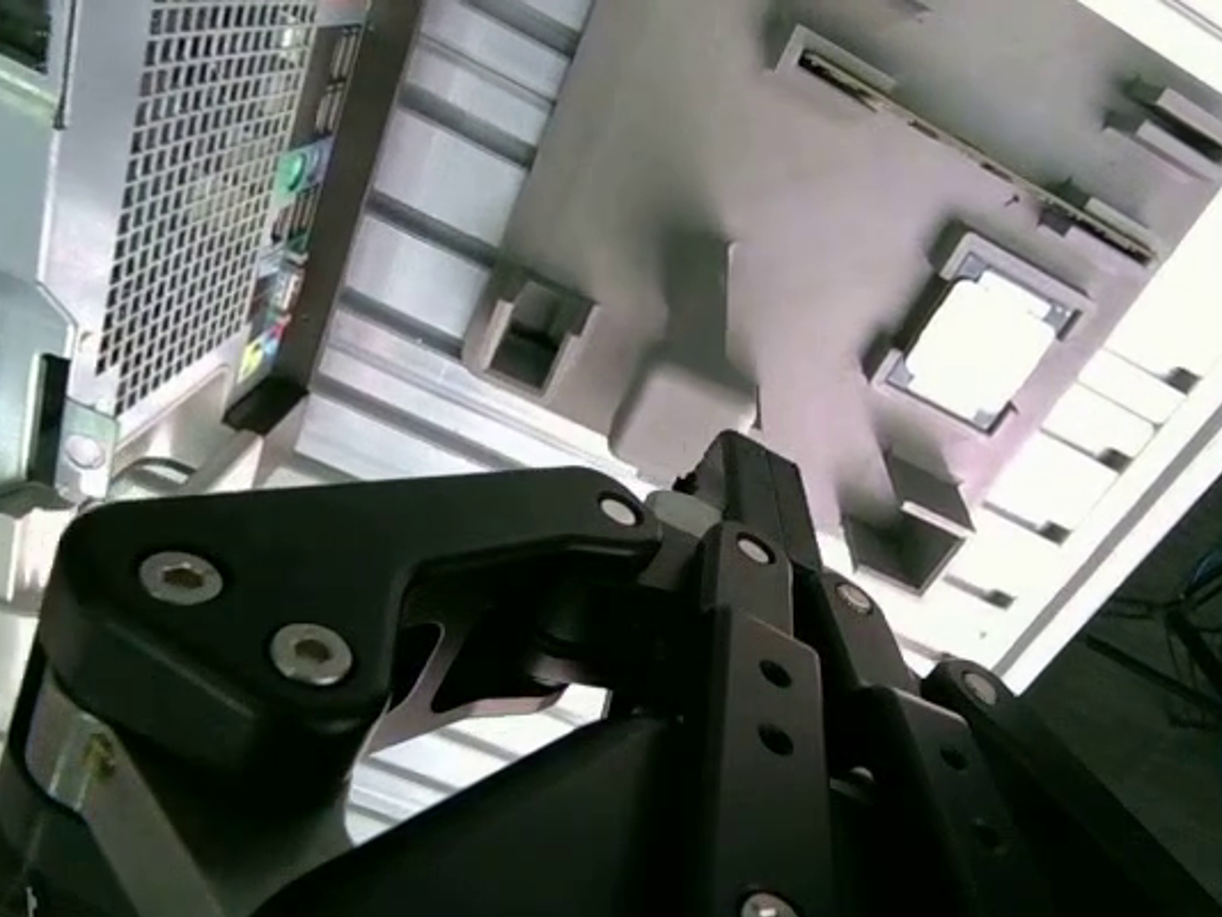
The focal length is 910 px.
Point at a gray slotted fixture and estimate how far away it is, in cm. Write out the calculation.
Pixel: (766, 184)
Edges: (560, 105), (1102, 343)
Size in the image = √((1102 − 560)² + (343 − 105)²) = 592 px
Physical size ≈ 21.7 cm
Depth = focal length × physical size / size in the image = 910 × 21.7 / 592 = 33.4 cm
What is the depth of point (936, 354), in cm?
33.2
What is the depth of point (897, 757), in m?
0.093
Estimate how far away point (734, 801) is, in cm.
7.3
